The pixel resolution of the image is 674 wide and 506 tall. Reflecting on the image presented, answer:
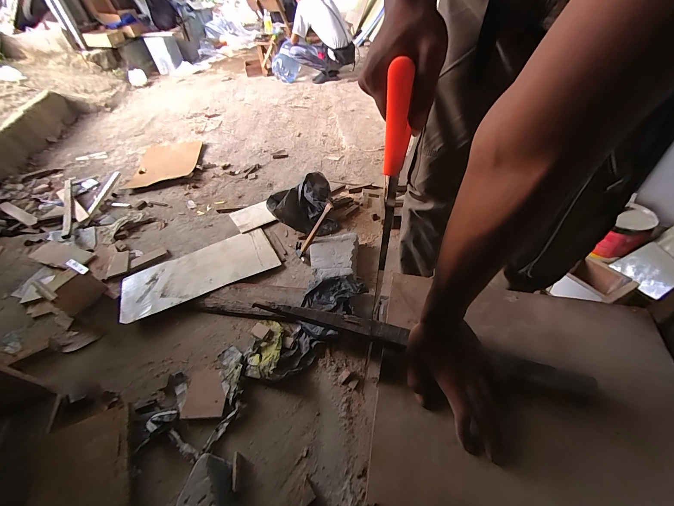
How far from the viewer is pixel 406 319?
1.487ft

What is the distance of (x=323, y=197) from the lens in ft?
4.229

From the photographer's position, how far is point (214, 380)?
81.4 cm

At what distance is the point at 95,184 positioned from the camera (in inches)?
66.06

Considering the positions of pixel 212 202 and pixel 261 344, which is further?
pixel 212 202

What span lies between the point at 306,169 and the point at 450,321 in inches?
57.06

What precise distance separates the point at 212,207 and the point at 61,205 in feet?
2.747

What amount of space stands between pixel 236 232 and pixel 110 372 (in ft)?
2.112

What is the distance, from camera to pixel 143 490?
2.156 feet

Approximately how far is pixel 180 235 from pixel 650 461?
1477mm

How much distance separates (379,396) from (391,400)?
0.016m

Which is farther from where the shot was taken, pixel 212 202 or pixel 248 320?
pixel 212 202

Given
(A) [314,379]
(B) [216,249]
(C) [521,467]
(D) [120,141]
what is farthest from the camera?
(D) [120,141]

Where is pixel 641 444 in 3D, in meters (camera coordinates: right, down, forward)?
(0.351, 0.221, 0.327)

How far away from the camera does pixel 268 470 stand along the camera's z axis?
2.233ft

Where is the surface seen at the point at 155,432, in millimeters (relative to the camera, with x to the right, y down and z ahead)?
(-462, 456, 720)

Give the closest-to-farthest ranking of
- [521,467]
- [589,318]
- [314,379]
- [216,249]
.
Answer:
1. [521,467]
2. [589,318]
3. [314,379]
4. [216,249]

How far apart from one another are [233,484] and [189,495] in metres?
0.090

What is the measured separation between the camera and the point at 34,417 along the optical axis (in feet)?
2.465

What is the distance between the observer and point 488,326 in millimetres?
435

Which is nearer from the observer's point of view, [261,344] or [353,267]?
[261,344]

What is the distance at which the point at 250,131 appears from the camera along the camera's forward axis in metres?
2.105

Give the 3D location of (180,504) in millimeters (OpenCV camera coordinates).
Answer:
(-328, 523, 591)
